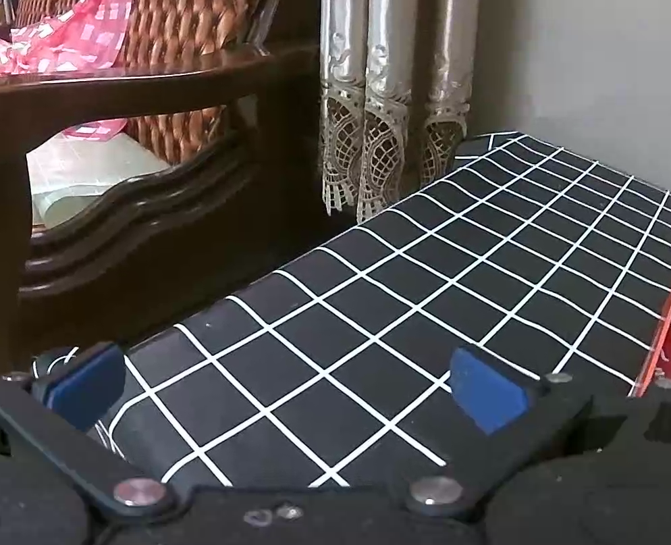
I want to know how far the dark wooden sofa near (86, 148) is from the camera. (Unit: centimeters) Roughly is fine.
71 centimeters

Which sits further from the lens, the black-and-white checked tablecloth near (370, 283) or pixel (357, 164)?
pixel (357, 164)

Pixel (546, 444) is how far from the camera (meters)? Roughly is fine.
0.08 meters

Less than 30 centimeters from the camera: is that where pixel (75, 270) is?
no

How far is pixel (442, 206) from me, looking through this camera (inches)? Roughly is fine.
16 inches

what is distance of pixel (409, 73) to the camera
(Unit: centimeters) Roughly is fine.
53 centimeters

